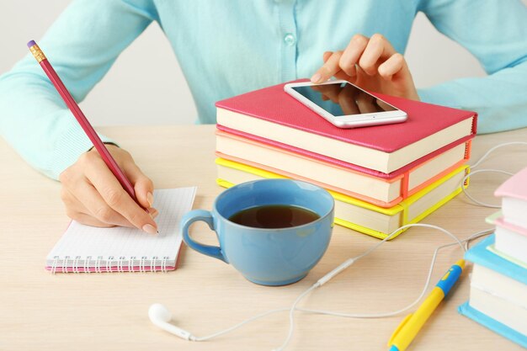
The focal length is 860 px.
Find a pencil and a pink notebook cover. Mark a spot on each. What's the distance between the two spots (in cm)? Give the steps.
Pencil: pixel (83, 121), depth ≈ 74.0 cm
Pink notebook cover: pixel (364, 137), depth ≈ 71.0 cm
Gap across the image ≈ 23.9 cm
Depth gap = 74.0 − 71.0 = 3.0 cm
Straight-line distance = √(gap across the image² + depth gap²) = √(23.9² + 3.0²) = 24.1 cm
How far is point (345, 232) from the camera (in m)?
0.738
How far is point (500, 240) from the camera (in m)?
0.604
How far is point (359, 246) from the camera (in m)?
0.717
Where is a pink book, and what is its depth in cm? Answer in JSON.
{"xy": [348, 142], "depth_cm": 71.0}
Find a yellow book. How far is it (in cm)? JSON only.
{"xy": [362, 209], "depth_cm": 72.7}
